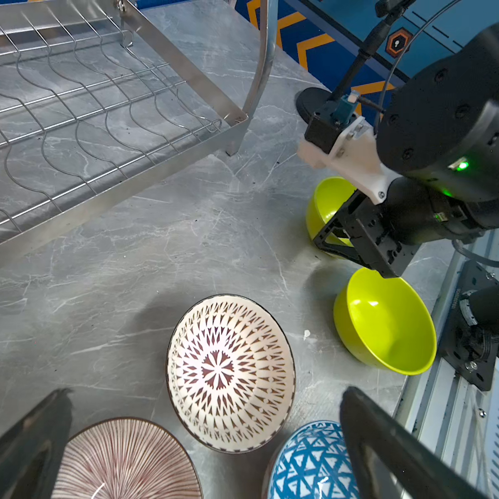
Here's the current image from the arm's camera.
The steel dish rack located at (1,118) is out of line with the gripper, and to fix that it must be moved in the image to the right.
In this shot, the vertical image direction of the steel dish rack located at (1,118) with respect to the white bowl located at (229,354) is up.
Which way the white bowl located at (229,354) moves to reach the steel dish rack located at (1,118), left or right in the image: left.
